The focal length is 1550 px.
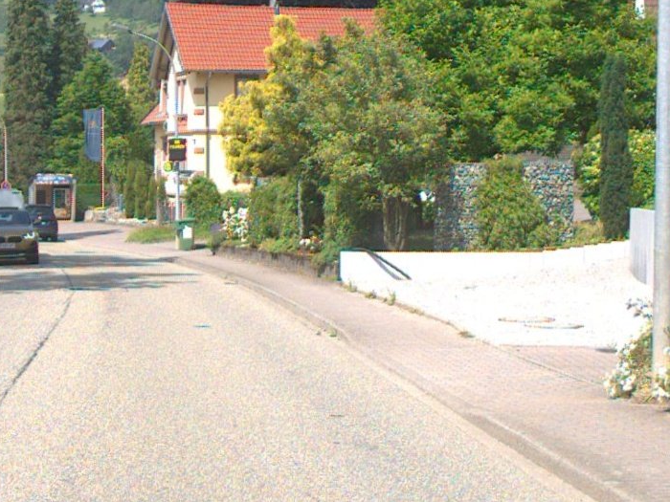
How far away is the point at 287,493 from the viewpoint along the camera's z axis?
8539 mm

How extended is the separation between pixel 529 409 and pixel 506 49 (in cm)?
2841

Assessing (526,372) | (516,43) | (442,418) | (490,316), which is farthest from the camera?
(516,43)

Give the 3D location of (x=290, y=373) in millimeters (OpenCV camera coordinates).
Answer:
(-439, 1136, 15071)

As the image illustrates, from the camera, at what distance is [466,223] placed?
30.9 metres

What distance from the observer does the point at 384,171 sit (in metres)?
31.4

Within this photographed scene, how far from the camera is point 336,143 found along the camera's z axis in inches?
1171

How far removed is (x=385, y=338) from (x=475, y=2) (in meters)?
23.0

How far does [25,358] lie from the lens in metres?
15.9

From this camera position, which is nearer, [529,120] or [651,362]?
[651,362]

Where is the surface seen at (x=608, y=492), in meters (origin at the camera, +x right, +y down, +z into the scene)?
(1.49, 1.27, 8.72)

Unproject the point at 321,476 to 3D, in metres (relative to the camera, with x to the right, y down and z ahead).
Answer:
(-0.08, 1.25, 9.05)

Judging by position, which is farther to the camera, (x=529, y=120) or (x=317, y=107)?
(x=529, y=120)

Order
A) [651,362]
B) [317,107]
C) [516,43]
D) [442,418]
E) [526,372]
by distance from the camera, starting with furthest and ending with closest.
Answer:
[516,43], [317,107], [526,372], [651,362], [442,418]

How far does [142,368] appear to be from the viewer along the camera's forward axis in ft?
50.2

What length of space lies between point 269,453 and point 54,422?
1.97m

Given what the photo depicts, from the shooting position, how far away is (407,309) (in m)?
22.4

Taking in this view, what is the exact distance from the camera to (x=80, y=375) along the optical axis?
14.5 metres

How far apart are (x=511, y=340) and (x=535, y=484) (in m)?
8.94

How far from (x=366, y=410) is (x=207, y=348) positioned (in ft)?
18.4

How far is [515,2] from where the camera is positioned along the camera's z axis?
40.8 meters

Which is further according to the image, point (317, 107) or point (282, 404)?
point (317, 107)

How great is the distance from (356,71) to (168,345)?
1269 centimetres
